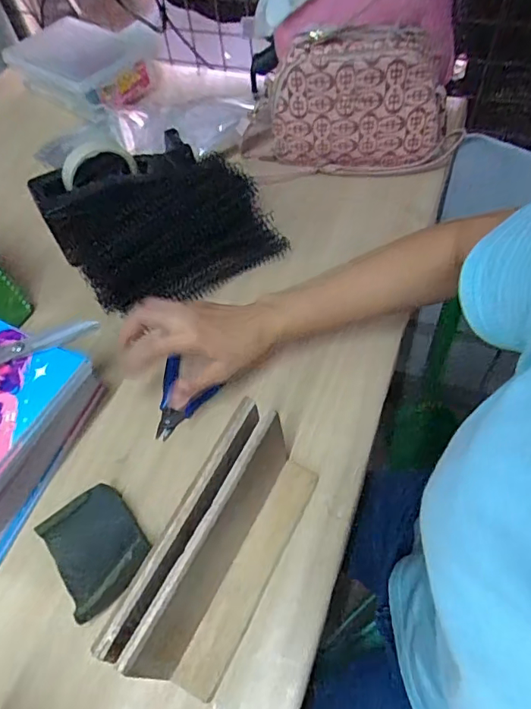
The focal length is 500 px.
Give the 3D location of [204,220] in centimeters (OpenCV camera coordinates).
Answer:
(-7.6, -16.6, 62.3)

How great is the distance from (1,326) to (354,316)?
0.34m

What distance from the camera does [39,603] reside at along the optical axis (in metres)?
0.43

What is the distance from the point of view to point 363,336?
54.5cm

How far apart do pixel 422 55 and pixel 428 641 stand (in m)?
0.66

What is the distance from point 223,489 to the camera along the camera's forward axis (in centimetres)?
35.9

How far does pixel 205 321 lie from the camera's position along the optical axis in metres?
0.47

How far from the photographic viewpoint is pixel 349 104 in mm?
655

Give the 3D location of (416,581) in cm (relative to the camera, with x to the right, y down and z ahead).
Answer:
(14.3, 21.4, 47.5)

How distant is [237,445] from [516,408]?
0.639ft

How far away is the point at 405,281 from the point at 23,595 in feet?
1.46

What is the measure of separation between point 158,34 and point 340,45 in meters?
0.48

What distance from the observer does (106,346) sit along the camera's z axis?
57.3 cm

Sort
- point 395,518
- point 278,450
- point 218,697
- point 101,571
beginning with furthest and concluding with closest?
point 395,518
point 278,450
point 101,571
point 218,697

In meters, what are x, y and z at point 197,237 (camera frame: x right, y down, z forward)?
(-0.084, -0.145, 0.618)

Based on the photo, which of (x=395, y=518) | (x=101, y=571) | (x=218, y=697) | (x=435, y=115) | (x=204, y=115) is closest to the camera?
(x=218, y=697)

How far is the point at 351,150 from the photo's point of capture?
2.348 feet

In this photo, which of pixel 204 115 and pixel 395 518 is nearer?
pixel 395 518

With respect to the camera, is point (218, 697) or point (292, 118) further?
point (292, 118)

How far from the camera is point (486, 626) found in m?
0.24

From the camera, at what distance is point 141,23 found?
954 mm

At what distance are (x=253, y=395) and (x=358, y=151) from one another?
414 millimetres

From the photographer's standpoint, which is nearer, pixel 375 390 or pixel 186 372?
pixel 186 372
